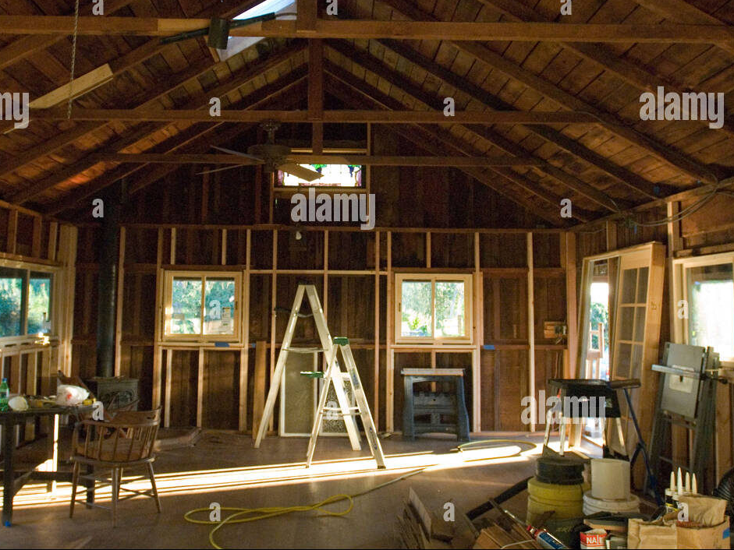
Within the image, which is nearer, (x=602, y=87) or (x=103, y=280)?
(x=602, y=87)

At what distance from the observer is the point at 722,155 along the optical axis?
232 inches

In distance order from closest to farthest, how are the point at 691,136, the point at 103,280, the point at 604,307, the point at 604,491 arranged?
1. the point at 604,491
2. the point at 691,136
3. the point at 103,280
4. the point at 604,307

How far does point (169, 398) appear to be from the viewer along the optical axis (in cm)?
969

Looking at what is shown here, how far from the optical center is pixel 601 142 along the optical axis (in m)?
6.91

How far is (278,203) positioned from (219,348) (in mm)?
2266

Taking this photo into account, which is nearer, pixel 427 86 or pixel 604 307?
pixel 427 86

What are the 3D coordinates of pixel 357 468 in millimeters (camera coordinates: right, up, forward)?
(-114, -2193, 7750)

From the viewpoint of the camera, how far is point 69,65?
5675 millimetres

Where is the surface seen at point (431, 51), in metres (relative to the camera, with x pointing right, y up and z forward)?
(0.68, 2.37, 7.09)

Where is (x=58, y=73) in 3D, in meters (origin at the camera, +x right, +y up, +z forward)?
(-2.75, 1.79, 5.79)

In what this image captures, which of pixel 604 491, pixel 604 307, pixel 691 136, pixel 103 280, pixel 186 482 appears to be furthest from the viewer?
pixel 604 307

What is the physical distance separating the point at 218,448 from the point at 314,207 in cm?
363

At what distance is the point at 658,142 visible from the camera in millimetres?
6196

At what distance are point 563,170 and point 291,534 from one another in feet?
17.1

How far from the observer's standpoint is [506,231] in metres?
9.91

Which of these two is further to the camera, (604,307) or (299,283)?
(604,307)

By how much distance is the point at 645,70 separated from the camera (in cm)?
531

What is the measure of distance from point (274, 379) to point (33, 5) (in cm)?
529

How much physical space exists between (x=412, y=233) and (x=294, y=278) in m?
1.86

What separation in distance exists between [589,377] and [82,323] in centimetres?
726

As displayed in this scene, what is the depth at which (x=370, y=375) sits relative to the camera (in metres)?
9.95

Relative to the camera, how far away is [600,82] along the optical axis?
5827mm
